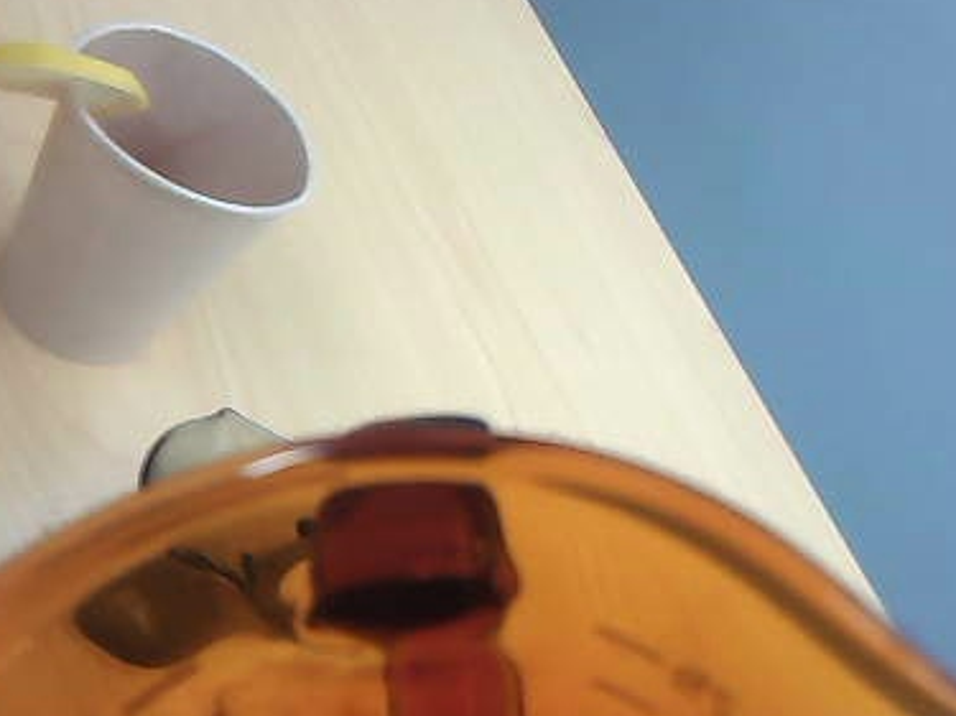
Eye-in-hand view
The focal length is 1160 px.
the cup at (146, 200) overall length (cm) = 10.9
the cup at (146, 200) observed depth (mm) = 327
